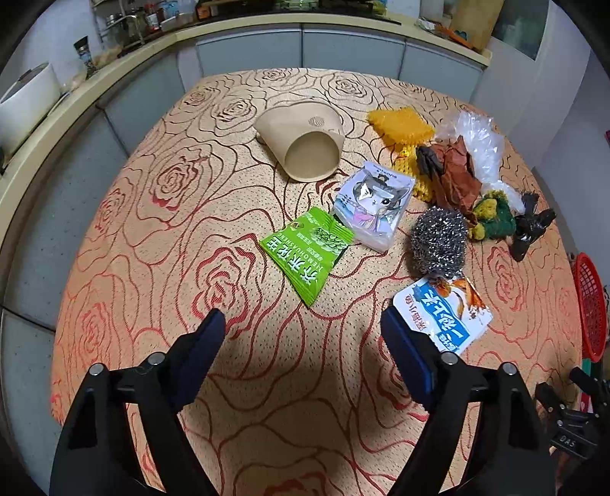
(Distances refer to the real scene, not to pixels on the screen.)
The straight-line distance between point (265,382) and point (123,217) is 8.5 in.
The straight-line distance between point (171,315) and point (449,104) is 21.2 in.
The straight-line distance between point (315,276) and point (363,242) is 2.1 in.
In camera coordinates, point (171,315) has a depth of 6.0 in.
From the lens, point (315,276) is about 5.9 in away.
